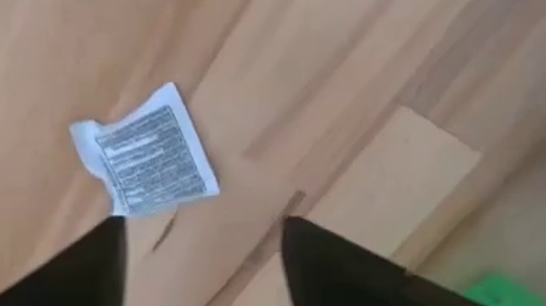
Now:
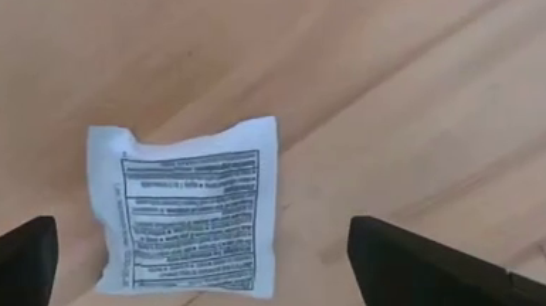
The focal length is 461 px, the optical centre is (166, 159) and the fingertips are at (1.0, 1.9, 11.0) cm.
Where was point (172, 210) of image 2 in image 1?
[133, 157]
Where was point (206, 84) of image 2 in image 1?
[124, 78]
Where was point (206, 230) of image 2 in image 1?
[159, 163]
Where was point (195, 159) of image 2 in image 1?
[133, 123]
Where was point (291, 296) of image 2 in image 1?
[235, 188]
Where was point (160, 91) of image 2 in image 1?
[101, 92]
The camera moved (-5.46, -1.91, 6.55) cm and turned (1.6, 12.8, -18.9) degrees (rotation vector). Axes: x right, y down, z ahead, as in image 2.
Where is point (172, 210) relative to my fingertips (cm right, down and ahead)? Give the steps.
Match in image 1: (133, 157)
Lens distortion: small
Corrected for the turn = (133, 157) rotated by (-1.6, -12.8, 18.9) degrees = (28, 141)
Parallax in x = 28 − 172 = -144 px
Pixels from centre = 28 − 166 = -138 px
Depth = (focal length × move right − pixels from centre × move ahead) ÷ parallax = (461 × (-5.46) − (-138) × 6.55) ÷ (-144) = (-2517.06 − (-903.9)) ÷ (-144) = -1613.16 ÷ (-144) = 11.2 cm
Right of the camera = (x − centre x) × depth ÷ focal length = (172 − 166) × 11.2 ÷ 461 = 0.1 cm
Down from the camera = (y − centre y) × depth ÷ focal length = (210 − 159) × 11.2 ÷ 461 = 1.2 cm
From the fingertips = (right, down, depth) − fingertips = (0.1, 1.2, 11.2) − (1.0, 1.9, 11.0) = (-0.9, -0.7, 0.2) cm
Is that point where the fingertips would close? yes
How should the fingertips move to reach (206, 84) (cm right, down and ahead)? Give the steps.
Match in image 1: (124, 78)
Lens distortion: small
Corrected for the turn = (124, 78) rotated by (-1.6, -12.8, 18.9) degrees = (47, 61)
Parallax in x = 47 − 206 = -159 px
Pixels from centre = 47 − 166 = -119 px
Depth = (focal length × move right − pixels from centre × move ahead) ÷ parallax = (461 × (-5.46) − (-119) × 6.55) ÷ (-159) = (-2517.06 − (-779.45)) ÷ (-159) = -1737.61 ÷ (-159) = 10.9 cm
Right of the camera = (x − centre x) × depth ÷ focal length = (206 − 166) × 10.9 ÷ 461 = 0.9 cm
Down from the camera = (y − centre y) × depth ÷ focal length = (84 − 159) × 10.9 ÷ 461 = -1.8 cm
From the fingertips = (right, down, depth) − fingertips = (0.9, -1.8, 10.9) − (1.0, 1.9, 11.0) = (-0.1, -3.7, -0.1) cm
Is that point where the fingertips would close? no
